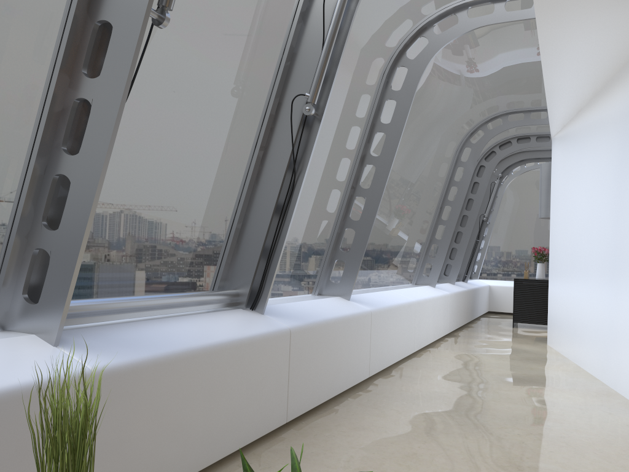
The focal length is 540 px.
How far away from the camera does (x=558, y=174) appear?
23.8ft

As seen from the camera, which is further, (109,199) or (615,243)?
(615,243)

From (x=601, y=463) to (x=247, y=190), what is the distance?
255 cm

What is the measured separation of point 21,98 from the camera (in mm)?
1968

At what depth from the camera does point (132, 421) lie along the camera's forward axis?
2134mm

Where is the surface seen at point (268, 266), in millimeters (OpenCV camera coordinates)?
(-288, 191, 3428)

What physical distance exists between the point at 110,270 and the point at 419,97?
4.05 meters

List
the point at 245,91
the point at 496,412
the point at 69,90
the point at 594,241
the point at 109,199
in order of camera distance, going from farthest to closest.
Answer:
the point at 594,241
the point at 496,412
the point at 245,91
the point at 109,199
the point at 69,90

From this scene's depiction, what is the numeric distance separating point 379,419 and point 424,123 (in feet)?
11.9

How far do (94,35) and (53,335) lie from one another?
1.14m

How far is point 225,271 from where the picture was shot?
3435 mm

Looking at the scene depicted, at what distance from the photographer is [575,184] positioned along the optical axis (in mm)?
6380

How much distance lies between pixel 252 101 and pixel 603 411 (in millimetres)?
3439

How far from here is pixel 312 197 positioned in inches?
168

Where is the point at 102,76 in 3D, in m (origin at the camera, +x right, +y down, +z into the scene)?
(-0.78, -0.59, 2.00)

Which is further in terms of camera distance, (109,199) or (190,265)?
(190,265)

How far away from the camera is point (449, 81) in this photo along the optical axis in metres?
5.98

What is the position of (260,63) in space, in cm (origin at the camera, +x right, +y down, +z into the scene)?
(-31, -100, 315)

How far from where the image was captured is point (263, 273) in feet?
11.2

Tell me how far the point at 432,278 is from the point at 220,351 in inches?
227

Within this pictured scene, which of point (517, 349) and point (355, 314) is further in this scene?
point (517, 349)

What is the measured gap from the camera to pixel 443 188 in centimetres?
792

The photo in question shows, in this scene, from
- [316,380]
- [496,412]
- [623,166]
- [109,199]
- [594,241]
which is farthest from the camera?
[594,241]
